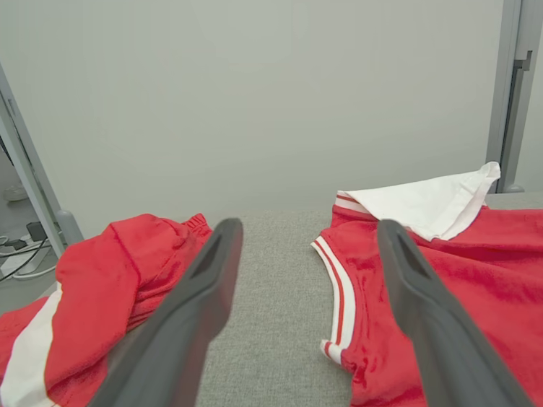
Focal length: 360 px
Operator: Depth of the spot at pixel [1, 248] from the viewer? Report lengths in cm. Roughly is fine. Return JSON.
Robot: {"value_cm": 129}
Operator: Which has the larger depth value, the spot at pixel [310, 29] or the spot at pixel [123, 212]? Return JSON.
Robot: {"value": "spot at pixel [123, 212]"}
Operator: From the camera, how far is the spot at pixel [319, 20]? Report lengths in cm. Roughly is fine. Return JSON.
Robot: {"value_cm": 62}
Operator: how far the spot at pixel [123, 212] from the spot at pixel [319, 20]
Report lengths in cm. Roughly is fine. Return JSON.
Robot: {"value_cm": 62}
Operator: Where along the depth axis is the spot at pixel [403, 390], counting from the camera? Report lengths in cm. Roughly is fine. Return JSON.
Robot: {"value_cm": 19}
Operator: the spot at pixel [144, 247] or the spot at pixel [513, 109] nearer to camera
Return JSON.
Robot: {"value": "spot at pixel [144, 247]"}
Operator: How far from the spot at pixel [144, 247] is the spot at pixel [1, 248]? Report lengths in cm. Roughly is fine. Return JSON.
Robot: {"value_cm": 124}
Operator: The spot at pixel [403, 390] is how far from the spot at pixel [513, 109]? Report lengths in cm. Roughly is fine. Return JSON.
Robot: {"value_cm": 65}
